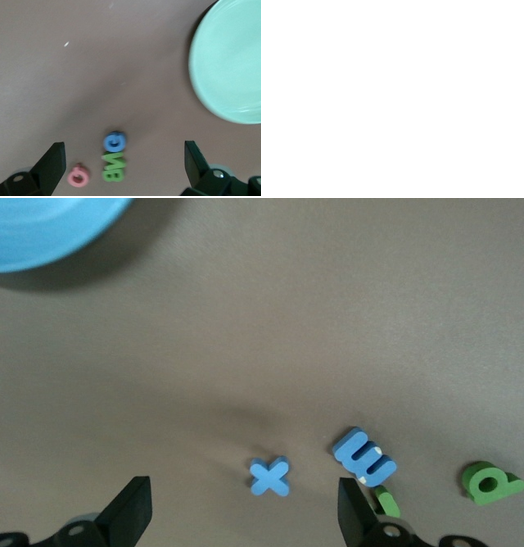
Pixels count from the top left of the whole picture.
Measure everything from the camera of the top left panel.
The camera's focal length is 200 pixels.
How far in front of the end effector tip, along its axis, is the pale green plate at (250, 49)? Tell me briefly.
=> Estimated 13.5 centimeters.
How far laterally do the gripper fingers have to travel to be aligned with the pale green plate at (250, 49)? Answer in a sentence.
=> It comes to 17.4 centimeters right.
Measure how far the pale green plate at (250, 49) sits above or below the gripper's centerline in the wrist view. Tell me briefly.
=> Approximately 7.6 centimeters up.
